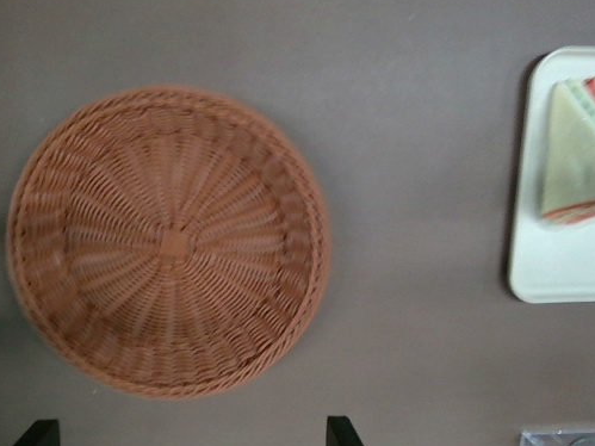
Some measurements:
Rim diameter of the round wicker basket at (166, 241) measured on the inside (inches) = 10.8
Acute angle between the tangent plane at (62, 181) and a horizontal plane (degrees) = 63
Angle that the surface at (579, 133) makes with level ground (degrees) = 85
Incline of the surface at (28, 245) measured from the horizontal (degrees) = 58
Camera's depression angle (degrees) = 77
